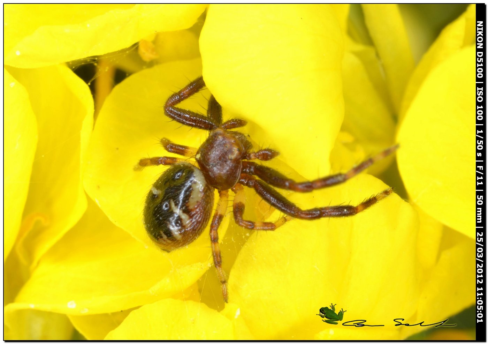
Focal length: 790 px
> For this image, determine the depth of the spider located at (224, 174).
Close to 4.0 cm.
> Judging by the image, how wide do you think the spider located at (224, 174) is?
The spider located at (224, 174): about 1.2 cm.
